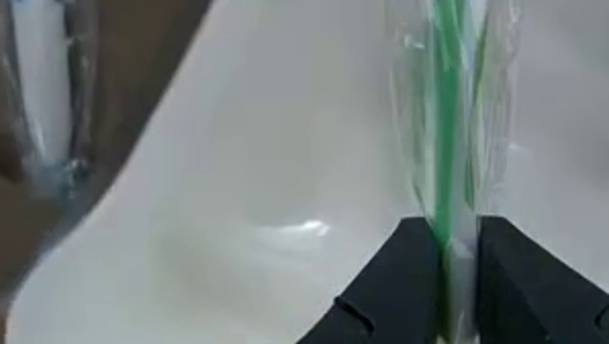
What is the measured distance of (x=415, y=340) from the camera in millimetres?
65

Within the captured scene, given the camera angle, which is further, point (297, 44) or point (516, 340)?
point (297, 44)

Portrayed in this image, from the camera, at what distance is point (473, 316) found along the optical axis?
9.9 centimetres

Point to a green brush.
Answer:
(450, 84)

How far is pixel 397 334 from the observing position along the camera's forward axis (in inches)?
2.62

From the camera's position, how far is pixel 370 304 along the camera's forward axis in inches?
2.93

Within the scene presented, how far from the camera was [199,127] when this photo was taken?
0.203 meters

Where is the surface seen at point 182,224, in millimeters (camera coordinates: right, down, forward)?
(-38, 16, 223)

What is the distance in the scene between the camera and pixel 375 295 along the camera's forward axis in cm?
7.6

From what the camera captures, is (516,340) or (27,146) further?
(27,146)

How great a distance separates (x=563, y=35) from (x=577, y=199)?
5.3 cm

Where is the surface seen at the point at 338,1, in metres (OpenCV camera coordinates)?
(0.011, -0.054, 0.207)

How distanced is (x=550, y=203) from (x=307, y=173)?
0.080 meters

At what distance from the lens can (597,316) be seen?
0.068 m

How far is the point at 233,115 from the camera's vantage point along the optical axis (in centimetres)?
21.4

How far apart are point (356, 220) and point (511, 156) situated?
0.179 ft

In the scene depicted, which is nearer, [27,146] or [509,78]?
[509,78]

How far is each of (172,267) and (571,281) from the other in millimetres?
165
